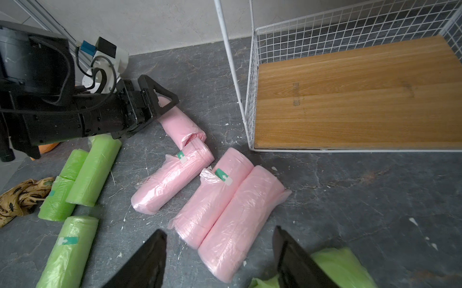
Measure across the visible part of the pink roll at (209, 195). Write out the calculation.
Actual size ≈ 4.6 cm
Edges: (198, 188), (225, 206)
Size in pixels = sqrt((225 - 198)^2 + (206 - 188)^2) = 32 px
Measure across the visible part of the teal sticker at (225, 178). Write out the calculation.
Actual size ≈ 2.8 cm
Edges: (216, 170), (231, 183)
Size in pixels = sqrt((231 - 216)^2 + (183 - 170)^2) = 20 px
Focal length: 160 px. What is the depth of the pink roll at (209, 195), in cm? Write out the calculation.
Distance = focal length * actual size / size in pixels = 160 * 4.6 / 32 = 23.0 cm
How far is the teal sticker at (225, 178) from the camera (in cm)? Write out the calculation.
Distance = focal length * actual size / size in pixels = 160 * 2.8 / 20 = 22.4 cm
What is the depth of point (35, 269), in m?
0.30
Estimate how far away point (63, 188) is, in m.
0.32
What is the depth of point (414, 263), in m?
0.17
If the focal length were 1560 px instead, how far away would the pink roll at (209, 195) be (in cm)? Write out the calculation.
Distance = focal length * actual size / size in pixels = 1560 * 4.6 / 32 = 224.2 cm
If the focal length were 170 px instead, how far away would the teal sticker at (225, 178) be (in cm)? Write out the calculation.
Distance = focal length * actual size / size in pixels = 170 * 2.8 / 20 = 23.8 cm
